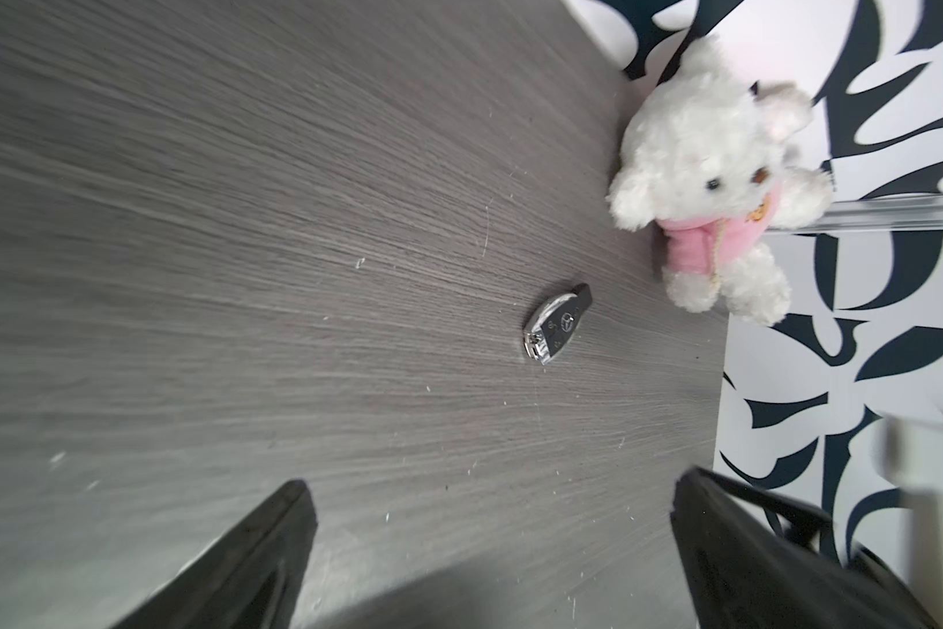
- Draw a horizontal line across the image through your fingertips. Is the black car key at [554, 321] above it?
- Yes.
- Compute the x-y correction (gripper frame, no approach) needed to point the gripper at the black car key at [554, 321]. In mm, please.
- 50 millimetres right, 65 millimetres down.
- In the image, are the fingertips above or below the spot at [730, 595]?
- Above.
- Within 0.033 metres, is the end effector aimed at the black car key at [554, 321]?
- no
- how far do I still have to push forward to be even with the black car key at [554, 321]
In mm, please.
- Approximately 184 millimetres.
